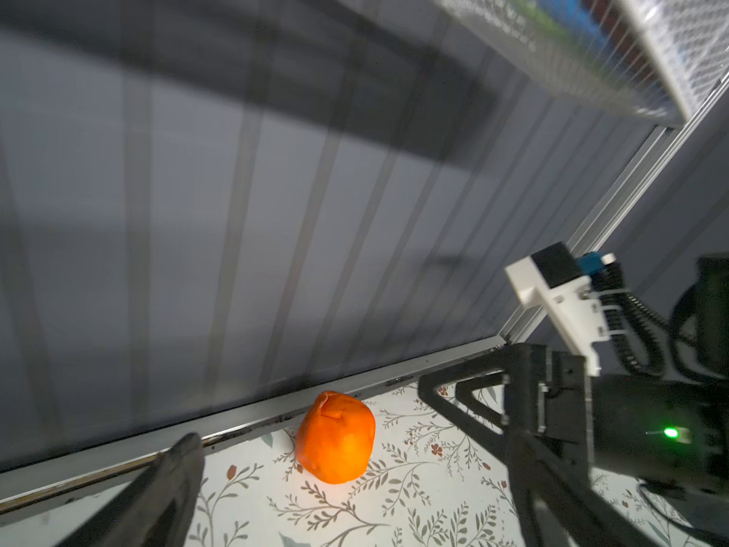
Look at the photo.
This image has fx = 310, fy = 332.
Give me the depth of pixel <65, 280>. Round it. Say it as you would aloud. eighteen centimetres
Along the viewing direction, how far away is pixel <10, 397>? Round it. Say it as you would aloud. twenty centimetres
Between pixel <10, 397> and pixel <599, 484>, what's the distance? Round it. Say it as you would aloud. sixty-three centimetres
